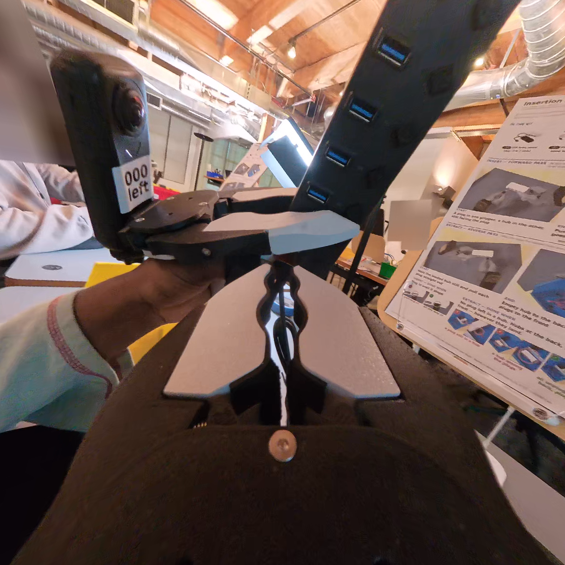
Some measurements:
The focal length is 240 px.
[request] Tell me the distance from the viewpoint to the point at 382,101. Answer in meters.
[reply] 0.11 m, roughly.
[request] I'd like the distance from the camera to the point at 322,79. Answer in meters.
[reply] 3.89 m, roughly.
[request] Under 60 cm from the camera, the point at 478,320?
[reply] yep
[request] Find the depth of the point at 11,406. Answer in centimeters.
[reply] 17 cm from the camera.
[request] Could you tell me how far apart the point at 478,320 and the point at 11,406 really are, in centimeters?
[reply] Roughly 53 cm in a straight line.
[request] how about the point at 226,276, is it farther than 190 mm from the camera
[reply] nope
